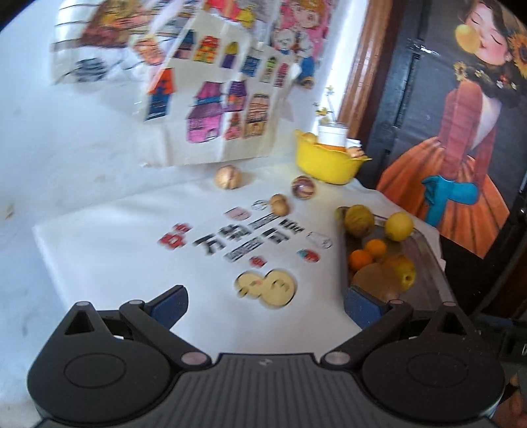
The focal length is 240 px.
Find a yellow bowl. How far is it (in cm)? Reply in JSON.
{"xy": [333, 167], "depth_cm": 56.8}
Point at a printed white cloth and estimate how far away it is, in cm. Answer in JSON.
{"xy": [107, 254], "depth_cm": 22.2}
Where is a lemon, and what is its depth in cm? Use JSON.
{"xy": [398, 226], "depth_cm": 39.7}
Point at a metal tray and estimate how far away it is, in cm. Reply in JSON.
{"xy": [430, 290], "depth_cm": 30.4}
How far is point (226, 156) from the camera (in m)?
0.464
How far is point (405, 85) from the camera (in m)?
0.679
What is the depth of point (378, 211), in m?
0.550
